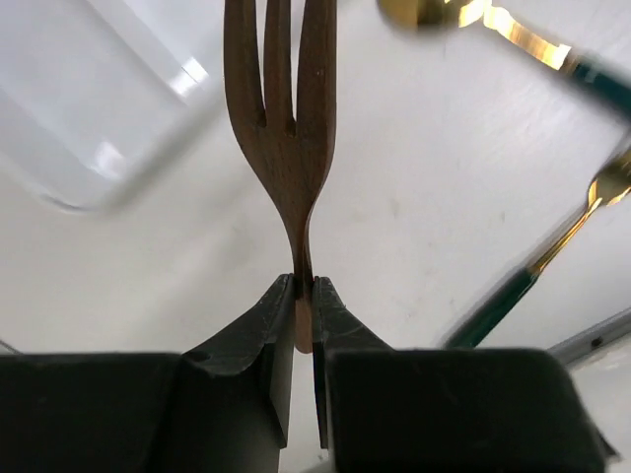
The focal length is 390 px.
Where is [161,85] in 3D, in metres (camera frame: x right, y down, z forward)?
(-0.080, -0.080, 0.195)

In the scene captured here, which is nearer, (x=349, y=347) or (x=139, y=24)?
(x=349, y=347)

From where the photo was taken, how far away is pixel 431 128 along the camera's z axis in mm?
206

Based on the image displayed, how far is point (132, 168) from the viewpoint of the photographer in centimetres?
21.5

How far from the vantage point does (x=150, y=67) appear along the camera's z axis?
0.627 ft

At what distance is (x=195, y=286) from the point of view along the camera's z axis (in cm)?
25.6

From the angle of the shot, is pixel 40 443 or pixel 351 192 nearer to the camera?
pixel 40 443

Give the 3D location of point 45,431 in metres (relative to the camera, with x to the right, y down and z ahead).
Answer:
(-0.022, 0.015, 0.030)

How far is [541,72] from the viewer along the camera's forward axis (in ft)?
0.629

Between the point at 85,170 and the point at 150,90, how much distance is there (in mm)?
63

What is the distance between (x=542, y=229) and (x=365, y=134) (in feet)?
0.404

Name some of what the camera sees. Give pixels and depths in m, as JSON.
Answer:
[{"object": "white tray", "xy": [90, 129], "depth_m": 0.206}, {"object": "fork", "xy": [281, 129], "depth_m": 0.122}]

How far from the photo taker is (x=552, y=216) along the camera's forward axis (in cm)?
22.7

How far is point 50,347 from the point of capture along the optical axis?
0.283 m

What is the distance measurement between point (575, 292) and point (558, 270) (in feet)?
0.076

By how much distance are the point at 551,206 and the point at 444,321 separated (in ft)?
0.327

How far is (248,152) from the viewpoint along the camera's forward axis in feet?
0.422

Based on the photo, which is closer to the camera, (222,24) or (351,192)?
(222,24)
